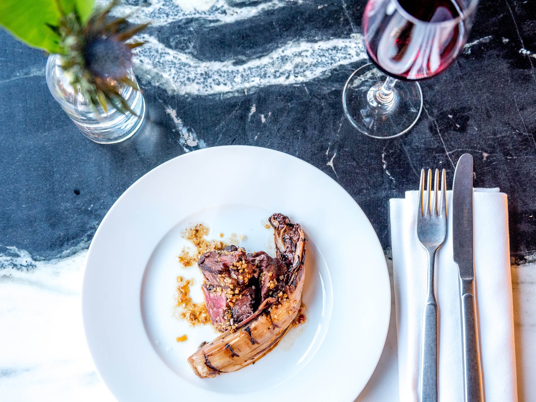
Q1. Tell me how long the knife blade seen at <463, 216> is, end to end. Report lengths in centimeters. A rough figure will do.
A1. My estimate is 11 cm.

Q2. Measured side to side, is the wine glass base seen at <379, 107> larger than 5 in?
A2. no

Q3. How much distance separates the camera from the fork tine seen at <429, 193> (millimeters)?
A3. The depth is 500 mm.

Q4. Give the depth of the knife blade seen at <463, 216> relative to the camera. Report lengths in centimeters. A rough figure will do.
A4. Looks like 50 cm.

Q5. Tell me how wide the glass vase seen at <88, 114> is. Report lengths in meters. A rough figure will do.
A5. About 0.07 m, judging by the image.

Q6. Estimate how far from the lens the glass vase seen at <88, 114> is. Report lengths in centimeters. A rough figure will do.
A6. About 50 cm from the camera.

